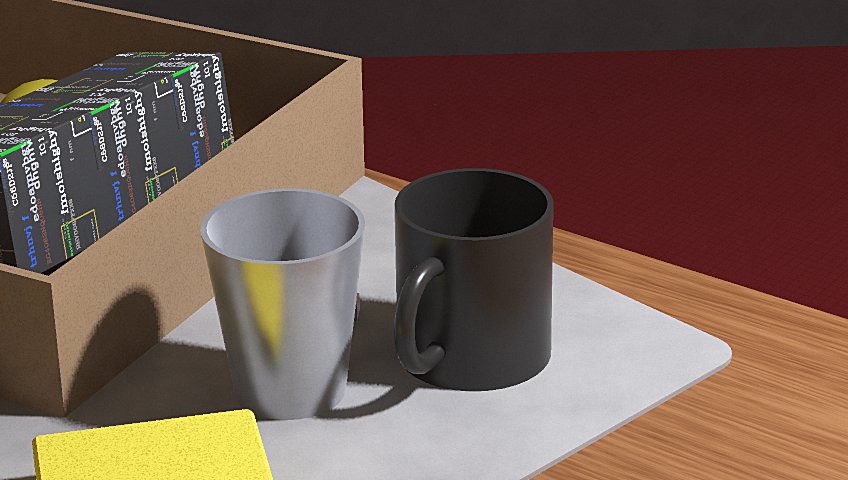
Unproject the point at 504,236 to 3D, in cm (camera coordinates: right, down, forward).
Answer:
(3.9, -0.2, 109.3)

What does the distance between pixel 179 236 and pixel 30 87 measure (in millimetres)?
179

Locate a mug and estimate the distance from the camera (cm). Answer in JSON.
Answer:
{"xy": [473, 284], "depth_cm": 110.1}

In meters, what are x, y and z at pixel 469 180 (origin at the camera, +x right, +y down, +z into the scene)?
(0.023, -0.030, 1.159)

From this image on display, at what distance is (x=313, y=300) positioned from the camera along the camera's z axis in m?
1.071

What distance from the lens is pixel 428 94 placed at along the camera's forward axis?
3535 mm

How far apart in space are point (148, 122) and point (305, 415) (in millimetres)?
212

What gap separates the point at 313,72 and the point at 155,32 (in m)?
0.110

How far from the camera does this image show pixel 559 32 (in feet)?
12.001

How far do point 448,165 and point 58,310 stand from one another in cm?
223.7

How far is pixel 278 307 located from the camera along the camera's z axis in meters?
1.069

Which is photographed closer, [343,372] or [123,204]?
[343,372]

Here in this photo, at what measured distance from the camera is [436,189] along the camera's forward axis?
115.6 cm

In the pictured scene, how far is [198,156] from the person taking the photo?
127.2cm

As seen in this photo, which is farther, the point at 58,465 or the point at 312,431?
the point at 312,431

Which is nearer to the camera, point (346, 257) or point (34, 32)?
point (346, 257)

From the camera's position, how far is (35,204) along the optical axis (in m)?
1.146

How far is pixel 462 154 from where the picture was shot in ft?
10.969
